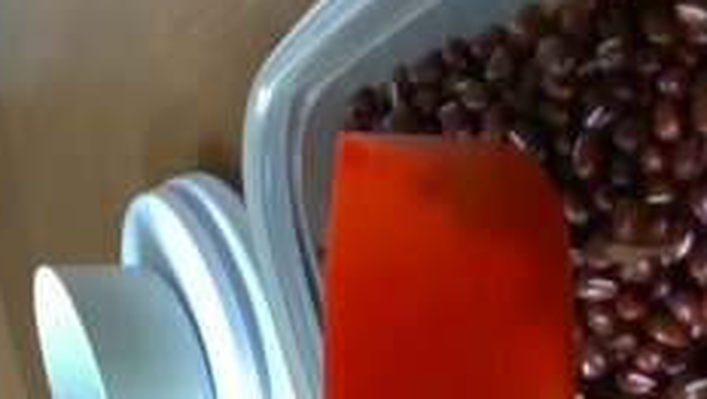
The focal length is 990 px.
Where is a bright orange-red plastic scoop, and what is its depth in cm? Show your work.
Position in the image: (449, 287)
Endpoints: (326, 351), (572, 358)
Span in the image = √((572 − 326)² + (358 − 351)²) = 246 px
Physical span ≈ 3.1 cm
Distance from the camera = focal length × physical span ÷ span in the image = 990 × 3.1 ÷ 246 = 12.5 cm
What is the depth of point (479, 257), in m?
0.12
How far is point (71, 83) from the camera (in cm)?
66.8
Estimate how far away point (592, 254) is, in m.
0.18
